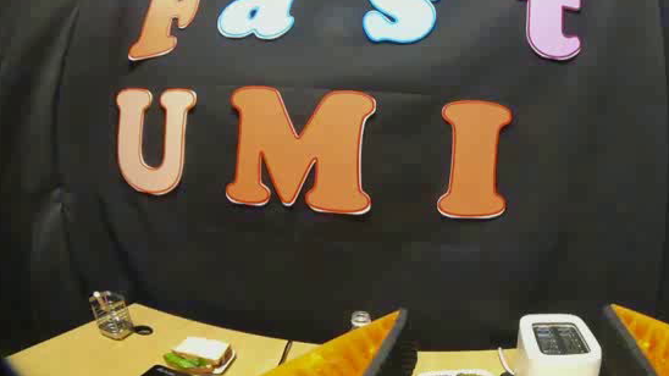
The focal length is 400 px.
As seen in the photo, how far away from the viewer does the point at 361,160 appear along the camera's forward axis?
845 mm

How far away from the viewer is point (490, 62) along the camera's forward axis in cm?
78.7

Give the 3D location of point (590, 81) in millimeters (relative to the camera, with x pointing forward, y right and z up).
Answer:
(740, 585, 286)

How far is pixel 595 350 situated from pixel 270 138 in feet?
2.54

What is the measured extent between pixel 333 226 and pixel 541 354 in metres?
0.52

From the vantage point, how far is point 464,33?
0.80 metres

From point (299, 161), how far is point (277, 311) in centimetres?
40.4

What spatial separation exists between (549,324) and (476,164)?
0.42 metres

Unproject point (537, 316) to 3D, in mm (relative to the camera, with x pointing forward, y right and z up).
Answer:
(601, 336, -275)

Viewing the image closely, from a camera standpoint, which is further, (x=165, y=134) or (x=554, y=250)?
(x=165, y=134)

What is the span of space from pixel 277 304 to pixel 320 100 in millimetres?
537

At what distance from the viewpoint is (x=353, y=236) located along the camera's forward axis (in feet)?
2.84

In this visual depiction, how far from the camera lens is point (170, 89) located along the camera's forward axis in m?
0.91

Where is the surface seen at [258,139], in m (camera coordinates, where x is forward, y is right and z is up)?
(0.876, -0.178, 0.114)

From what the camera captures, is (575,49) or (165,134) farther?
(165,134)

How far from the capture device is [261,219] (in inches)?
35.12

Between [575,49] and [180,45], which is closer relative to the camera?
[575,49]

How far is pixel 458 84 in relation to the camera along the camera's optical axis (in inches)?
31.55

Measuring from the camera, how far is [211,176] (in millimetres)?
905

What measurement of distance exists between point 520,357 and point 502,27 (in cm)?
79.8

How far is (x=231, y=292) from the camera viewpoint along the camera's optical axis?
924 millimetres
